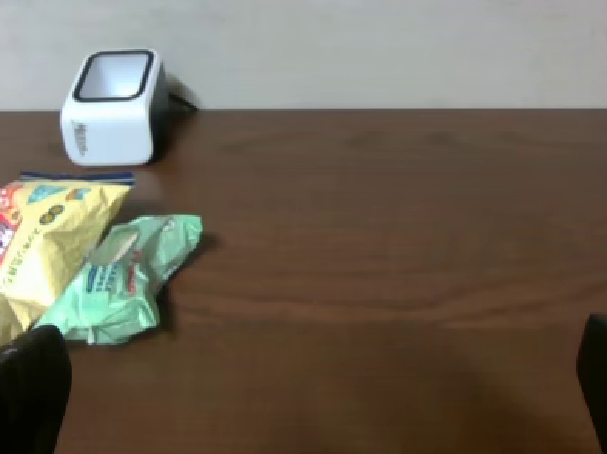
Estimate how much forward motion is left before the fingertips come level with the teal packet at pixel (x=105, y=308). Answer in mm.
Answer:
163 millimeters
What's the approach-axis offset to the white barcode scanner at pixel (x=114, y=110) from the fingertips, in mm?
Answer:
394 millimeters
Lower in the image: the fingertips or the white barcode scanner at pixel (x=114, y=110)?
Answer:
the fingertips
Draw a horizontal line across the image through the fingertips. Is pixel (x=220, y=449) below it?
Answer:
yes
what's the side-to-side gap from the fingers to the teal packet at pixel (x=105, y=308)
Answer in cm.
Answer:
left by 12.3 centimeters
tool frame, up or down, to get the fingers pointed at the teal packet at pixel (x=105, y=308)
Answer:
down
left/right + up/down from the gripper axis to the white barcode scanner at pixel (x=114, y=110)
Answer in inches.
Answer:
left by 7.7 inches and down by 2.4 inches
